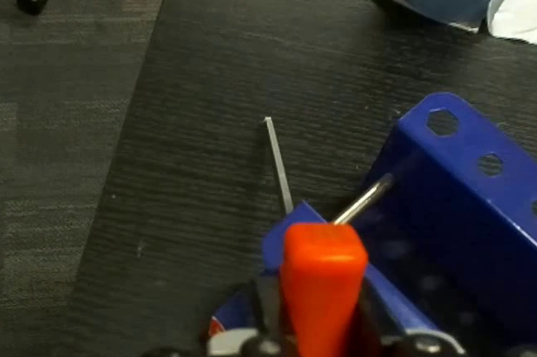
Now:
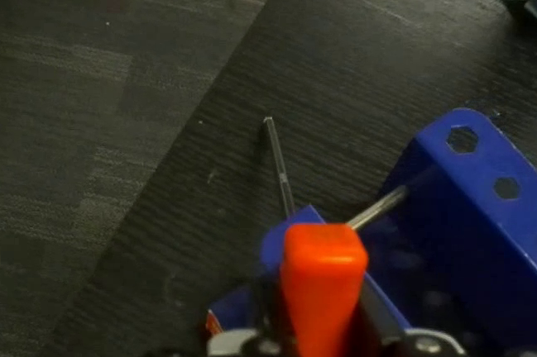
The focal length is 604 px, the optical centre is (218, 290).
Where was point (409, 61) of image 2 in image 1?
[301, 81]
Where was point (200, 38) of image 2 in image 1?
[80, 68]
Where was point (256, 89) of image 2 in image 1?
[161, 147]
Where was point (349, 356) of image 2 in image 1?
on the gripper
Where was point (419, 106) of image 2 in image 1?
[322, 123]
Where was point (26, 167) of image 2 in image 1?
out of view
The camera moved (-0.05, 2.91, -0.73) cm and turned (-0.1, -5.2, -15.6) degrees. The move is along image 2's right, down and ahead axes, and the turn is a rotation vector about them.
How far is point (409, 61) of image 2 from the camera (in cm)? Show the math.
Match in image 1: (301, 81)
Lens distortion: small
With the camera's turn undone = (301, 81) rotated by (0.1, 5.2, 15.6) degrees = (412, 114)
Disparity in y = 114 - 61 = 53 px
Pixels from centre = 114 - 290 = -176 px
Depth = (focal length * move down - pixels from centre * move ahead) / disparity = (604 * 2.91 - (-176) * (-0.73)) / 53 = (1757.64 - 128.48) / 53 = 1629.16 / 53 = 30.7 cm
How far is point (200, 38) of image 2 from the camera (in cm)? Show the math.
Match in image 1: (80, 68)
Lens distortion: small
With the camera's turn undone = (80, 68) rotated by (0.1, 5.2, 15.6) degrees = (200, 48)
Disparity in y = 48 - 38 = 10 px
Pixels from centre = 48 - 290 = -242 px
Depth = (focal length * move down - pixels from centre * move ahead) / disparity = (604 * 2.91 - (-242) * (-0.73)) / 10 = (1757.64 - 176.66) / 10 = 1580.98 / 10 = 158.1 cm
